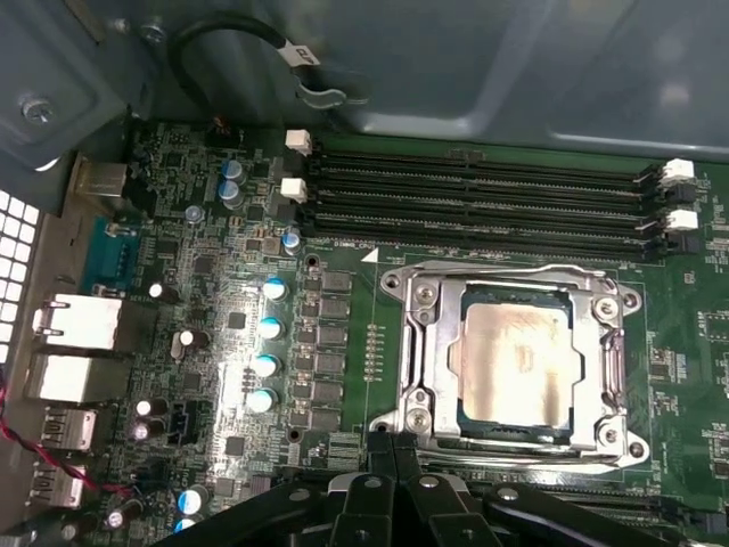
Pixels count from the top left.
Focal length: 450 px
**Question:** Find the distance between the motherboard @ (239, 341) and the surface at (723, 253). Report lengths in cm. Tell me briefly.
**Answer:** Best guess: 19.7 centimetres.

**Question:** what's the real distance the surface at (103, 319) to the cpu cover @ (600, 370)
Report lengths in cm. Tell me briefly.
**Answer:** That's roughly 17.4 centimetres.

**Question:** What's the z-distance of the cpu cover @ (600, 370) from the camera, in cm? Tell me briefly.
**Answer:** Around 16.6 centimetres.

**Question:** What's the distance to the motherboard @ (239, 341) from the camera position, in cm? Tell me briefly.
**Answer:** Estimated at 17.3 centimetres.

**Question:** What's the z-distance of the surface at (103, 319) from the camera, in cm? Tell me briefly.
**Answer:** About 14.5 centimetres from the camera.

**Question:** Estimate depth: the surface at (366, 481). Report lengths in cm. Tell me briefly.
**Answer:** Its depth is about 11.6 centimetres.

